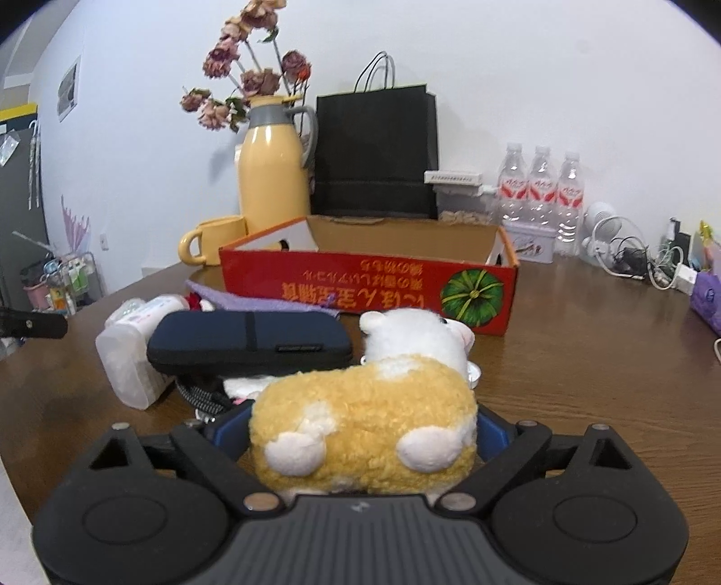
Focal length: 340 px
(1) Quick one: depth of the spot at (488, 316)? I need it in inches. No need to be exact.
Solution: Roughly 12 inches from the viewpoint.
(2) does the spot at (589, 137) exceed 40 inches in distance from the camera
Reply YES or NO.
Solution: NO
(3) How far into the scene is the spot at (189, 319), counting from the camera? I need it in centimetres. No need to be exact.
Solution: Its depth is about 22 centimetres.
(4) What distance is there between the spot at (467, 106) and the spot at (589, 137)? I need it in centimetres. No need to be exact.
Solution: About 28 centimetres apart.
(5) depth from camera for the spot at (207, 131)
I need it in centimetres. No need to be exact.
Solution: 85 centimetres from the camera.
